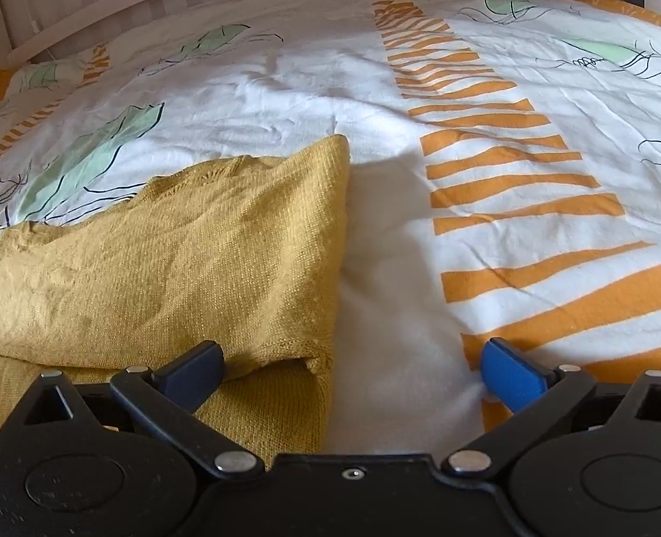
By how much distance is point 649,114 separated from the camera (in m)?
0.223

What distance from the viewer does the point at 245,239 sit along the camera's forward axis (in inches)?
7.32

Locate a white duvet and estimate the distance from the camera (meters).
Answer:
(510, 81), 0.292 meters

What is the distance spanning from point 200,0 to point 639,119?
1.171 m

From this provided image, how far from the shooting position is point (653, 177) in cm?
17.2

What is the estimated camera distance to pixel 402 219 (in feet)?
0.623

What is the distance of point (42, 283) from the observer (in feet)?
0.658

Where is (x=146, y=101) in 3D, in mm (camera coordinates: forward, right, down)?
(518, -282, -247)

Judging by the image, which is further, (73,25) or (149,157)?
(73,25)

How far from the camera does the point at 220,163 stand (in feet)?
0.869

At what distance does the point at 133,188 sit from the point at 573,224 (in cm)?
30.7

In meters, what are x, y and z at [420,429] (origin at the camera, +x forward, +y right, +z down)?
(0.115, 0.027, 0.050)

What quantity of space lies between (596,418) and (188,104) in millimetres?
465

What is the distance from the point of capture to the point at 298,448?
0.369 feet

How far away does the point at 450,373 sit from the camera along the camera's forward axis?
0.419 ft

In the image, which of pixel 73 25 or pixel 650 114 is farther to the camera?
pixel 73 25

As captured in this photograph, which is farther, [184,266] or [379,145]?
[379,145]

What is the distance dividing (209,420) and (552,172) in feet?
0.670
